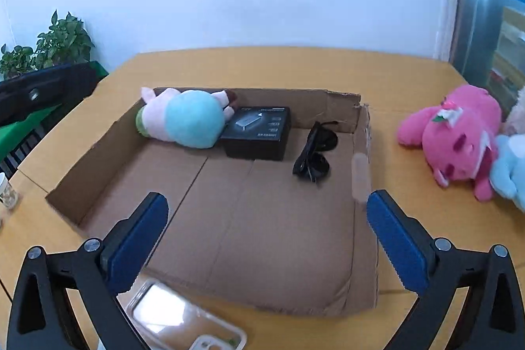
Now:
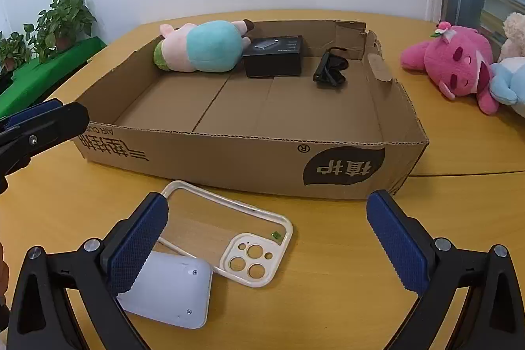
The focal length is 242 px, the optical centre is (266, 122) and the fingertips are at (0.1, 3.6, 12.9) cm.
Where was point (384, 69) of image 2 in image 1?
[365, 179]
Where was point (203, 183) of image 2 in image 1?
[174, 287]
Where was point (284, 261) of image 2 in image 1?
out of view
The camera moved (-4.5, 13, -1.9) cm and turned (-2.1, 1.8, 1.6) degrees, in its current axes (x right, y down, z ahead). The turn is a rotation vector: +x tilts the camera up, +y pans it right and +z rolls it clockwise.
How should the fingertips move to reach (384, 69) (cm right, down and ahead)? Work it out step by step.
In image 1: (365, 179)
Lens distortion: too large to triangulate
Depth: about 29.4 cm
Right of the camera: about 16.0 cm
Down from the camera: about -7.2 cm
From the fingertips = (right, down, depth) - fingertips = (16.0, -7.2, 29.4) - (0.1, 3.6, 12.9) = (15.9, -10.8, 16.5) cm
Would closing now pinch that exact spot? no
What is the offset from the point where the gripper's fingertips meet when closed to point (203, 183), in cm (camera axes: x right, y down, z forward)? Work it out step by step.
In image 1: (174, 287)
Lens distortion: too large to triangulate
Depth: about 25.2 cm
Right of the camera: about -6.8 cm
Down from the camera: about 6.6 cm
From the fingertips = (right, down, depth) - fingertips = (-6.8, 6.6, 25.2) - (0.1, 3.6, 12.9) = (-6.9, 3.0, 12.3) cm
Would closing now pinch that exact spot? no
